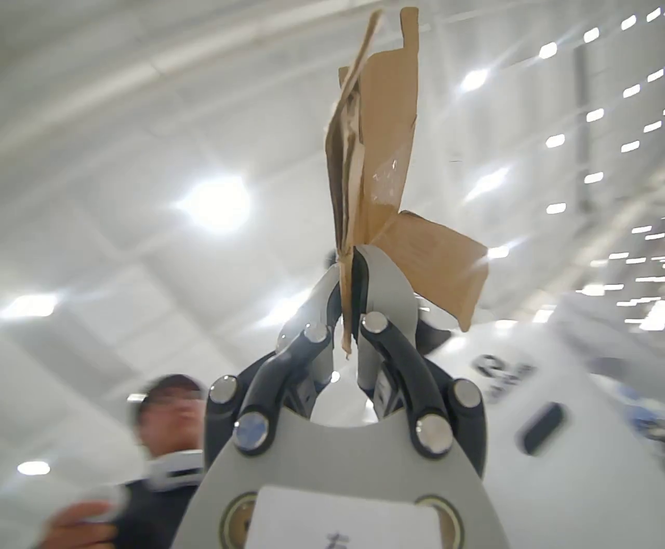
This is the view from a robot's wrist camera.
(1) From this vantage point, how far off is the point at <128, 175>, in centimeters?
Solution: ~309.7 cm
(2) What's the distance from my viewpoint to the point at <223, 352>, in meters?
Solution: ~4.249 m
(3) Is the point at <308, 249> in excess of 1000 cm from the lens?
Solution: no
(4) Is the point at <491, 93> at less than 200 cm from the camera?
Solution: no
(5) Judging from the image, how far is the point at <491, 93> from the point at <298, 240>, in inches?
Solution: ~162.3 in
